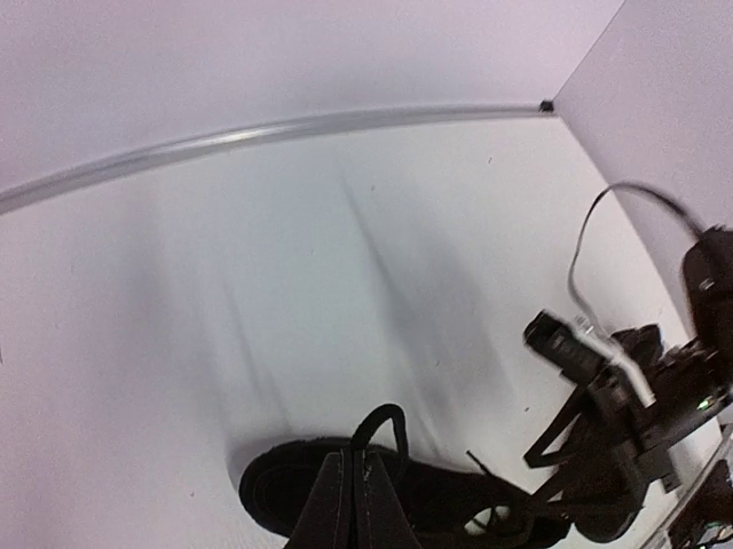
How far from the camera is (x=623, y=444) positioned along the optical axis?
18.3 centimetres

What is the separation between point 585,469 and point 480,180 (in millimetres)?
421

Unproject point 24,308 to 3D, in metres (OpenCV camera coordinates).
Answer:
(-0.367, 0.045, 0.321)

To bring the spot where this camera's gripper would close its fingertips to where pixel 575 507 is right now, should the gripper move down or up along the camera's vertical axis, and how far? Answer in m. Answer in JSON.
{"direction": "down", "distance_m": 0.111}

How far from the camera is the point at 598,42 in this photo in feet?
1.84

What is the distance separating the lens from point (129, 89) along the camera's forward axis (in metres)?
0.37

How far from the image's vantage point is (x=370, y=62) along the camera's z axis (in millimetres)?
482

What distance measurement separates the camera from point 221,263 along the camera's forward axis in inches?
15.68

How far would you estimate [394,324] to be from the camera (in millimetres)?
410

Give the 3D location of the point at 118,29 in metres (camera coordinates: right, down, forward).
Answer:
(-0.246, -0.246, 0.298)

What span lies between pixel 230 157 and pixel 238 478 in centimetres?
36.8

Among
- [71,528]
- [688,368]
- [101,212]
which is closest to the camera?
[688,368]

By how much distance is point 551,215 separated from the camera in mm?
537

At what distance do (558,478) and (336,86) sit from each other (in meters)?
0.52

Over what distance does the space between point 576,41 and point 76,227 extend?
0.83 metres

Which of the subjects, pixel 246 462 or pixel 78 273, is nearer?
pixel 246 462

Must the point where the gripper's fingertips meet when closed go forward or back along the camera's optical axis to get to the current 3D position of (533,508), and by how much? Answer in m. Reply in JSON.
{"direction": "forward", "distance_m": 0.123}

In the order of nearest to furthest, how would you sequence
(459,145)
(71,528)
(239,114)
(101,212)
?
(71,528) < (101,212) < (239,114) < (459,145)

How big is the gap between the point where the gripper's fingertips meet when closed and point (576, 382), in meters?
0.18

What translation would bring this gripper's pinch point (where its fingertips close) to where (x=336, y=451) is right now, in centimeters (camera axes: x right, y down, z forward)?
(-1.9, 11.1, 22.5)

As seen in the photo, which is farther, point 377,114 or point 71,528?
point 377,114

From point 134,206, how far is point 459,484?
0.45 m

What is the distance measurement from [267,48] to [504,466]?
0.55 meters

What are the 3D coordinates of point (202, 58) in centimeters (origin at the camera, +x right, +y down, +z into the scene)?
(-17.7, -23.9, 38.0)

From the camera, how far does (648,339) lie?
381mm

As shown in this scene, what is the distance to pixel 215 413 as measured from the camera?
1.090 ft

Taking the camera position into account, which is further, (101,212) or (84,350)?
(101,212)
